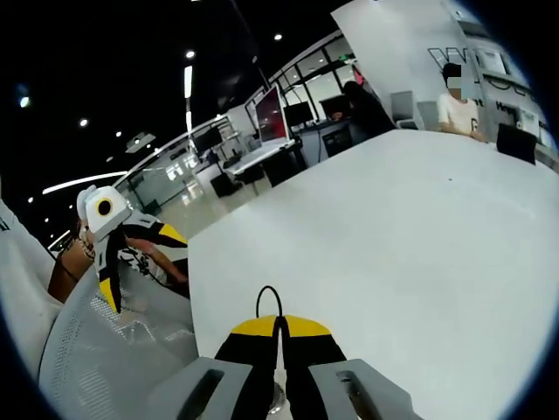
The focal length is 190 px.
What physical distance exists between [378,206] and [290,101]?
14.367 feet

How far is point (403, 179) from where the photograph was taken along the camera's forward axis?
0.364m

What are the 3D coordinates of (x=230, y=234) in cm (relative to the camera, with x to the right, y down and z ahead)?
(-12.9, 3.2, 45.0)

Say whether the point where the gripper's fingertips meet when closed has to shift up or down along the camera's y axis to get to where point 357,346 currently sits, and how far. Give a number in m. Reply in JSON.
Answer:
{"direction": "down", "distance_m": 0.062}

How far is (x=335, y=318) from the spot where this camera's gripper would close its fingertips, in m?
0.093

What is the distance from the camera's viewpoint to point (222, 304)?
0.854 feet

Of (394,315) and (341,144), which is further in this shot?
(341,144)

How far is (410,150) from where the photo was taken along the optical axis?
1.631ft

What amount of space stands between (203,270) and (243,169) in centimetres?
39.3

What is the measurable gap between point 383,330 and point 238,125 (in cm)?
566.6

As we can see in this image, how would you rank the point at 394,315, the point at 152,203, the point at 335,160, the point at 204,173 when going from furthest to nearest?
1. the point at 152,203
2. the point at 204,173
3. the point at 335,160
4. the point at 394,315

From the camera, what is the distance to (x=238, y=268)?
12.77 inches

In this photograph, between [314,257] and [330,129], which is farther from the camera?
[330,129]

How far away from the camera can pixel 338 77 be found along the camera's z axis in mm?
2551

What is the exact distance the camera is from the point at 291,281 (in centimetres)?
25.5

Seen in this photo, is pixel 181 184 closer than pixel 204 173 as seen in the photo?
No

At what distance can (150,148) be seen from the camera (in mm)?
3864

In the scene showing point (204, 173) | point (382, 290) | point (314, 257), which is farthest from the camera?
point (204, 173)

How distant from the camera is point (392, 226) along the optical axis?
0.867 ft

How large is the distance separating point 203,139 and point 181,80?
4.266ft

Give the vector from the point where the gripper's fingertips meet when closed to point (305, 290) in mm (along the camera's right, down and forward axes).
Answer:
(27, 29, 107)

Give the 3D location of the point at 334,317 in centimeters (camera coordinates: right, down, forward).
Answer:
(6.0, 10.7, 18.3)

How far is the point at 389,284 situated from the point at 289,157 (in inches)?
89.93

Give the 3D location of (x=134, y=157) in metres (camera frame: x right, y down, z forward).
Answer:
(-4.068, -1.810, 3.691)

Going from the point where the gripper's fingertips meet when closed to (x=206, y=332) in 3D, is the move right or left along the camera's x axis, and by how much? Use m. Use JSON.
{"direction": "left", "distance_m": 0.113}

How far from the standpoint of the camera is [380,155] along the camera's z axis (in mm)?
550
